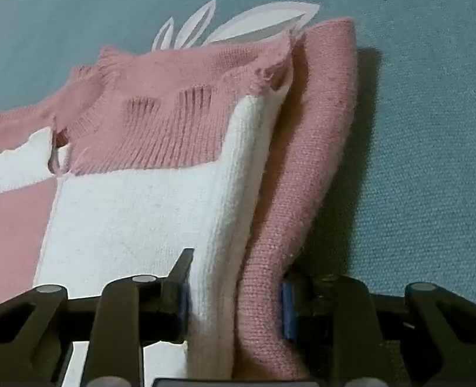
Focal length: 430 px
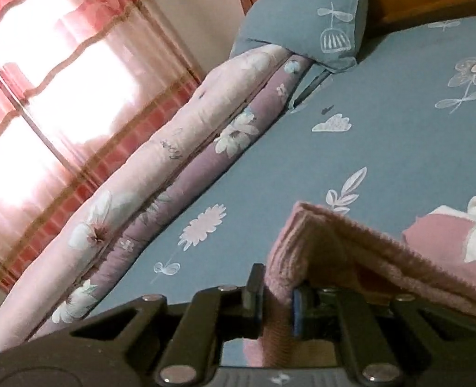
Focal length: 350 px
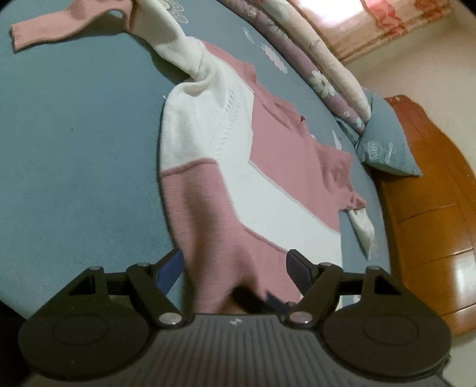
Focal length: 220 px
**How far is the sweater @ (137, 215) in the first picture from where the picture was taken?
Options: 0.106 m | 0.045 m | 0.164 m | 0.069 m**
0.164 m

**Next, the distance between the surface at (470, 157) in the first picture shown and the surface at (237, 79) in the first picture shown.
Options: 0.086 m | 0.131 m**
0.086 m

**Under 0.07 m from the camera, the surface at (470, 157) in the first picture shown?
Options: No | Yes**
No

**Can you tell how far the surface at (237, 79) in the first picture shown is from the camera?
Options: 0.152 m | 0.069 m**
0.152 m

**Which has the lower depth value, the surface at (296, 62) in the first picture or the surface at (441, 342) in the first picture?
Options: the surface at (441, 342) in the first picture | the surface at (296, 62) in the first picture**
the surface at (441, 342) in the first picture

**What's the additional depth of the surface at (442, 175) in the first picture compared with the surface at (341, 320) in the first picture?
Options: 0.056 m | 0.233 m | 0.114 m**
0.056 m

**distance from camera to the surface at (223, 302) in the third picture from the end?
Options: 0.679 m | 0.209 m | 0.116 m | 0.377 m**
0.116 m

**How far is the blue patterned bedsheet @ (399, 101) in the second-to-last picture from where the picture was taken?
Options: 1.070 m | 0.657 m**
0.657 m

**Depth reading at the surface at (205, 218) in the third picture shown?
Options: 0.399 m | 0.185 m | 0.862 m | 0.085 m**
0.185 m

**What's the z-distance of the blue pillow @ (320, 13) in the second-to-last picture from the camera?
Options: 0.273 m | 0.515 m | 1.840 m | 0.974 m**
0.974 m

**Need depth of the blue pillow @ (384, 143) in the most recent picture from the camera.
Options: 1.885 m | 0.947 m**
0.947 m

